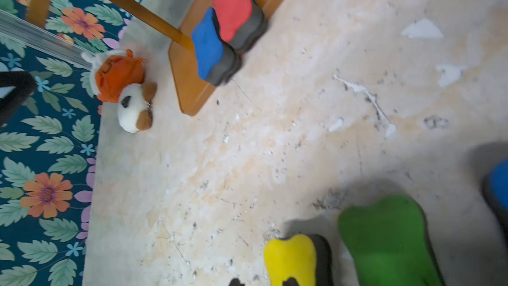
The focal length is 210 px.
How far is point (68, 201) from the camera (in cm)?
56.0
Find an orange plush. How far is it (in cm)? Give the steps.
Pixel: (121, 72)
Opposite edges: (99, 91), (139, 58)
Span in the image = √((139 − 99)² + (91 − 58)²) = 52 px
Real span ≈ 8.7 cm
Distance = focal length × real span / span in the image = 210 × 8.7 / 52 = 35.1 cm
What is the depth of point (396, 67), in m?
0.122
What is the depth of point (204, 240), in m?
0.211
